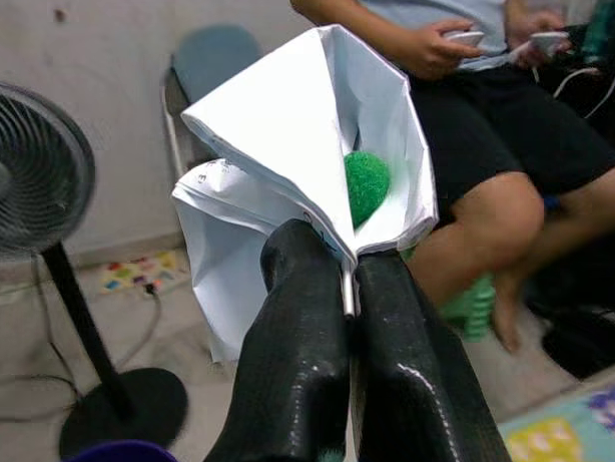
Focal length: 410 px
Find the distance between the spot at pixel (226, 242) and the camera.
Seen from the camera, the spot at pixel (226, 242) lies at a depth of 119 mm.
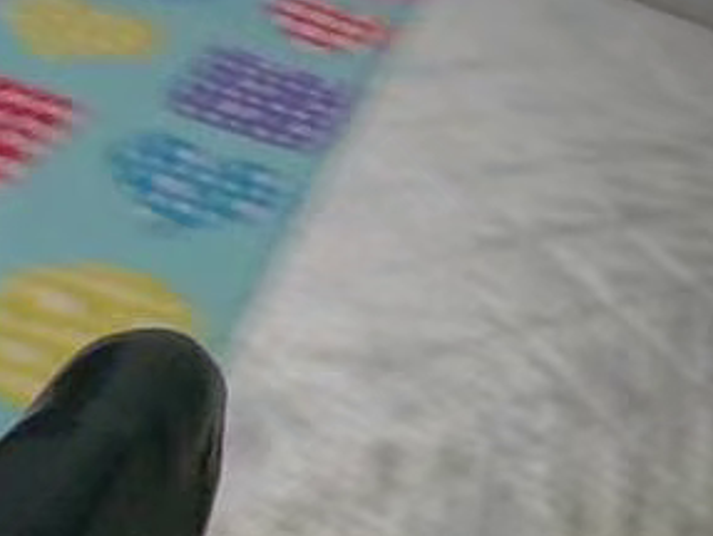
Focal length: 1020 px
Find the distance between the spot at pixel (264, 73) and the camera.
Seen from the camera, the spot at pixel (264, 73) lies at a depth of 917 mm.
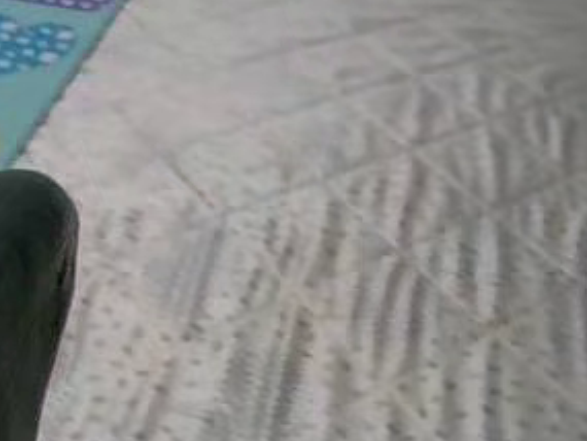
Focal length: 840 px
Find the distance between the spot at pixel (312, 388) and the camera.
Seen from the camera, the spot at pixel (312, 388) lies at a depth of 544 mm.
